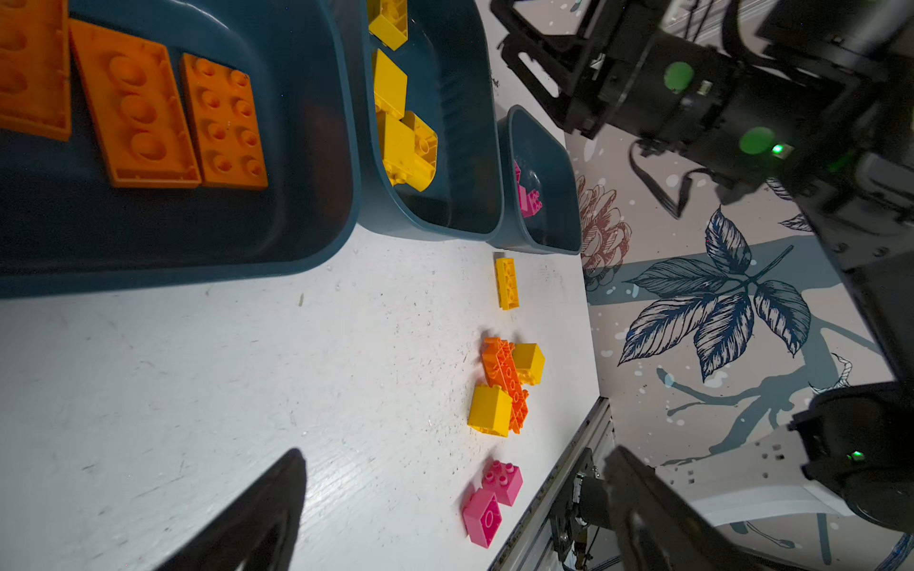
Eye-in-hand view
The small square pink brick @ (502, 480): how wide in centimeters? Just the number.
3.9

Checking: how far is the small square pink brick @ (502, 480) from my camera right now in centimeters? Just the number.
33.9

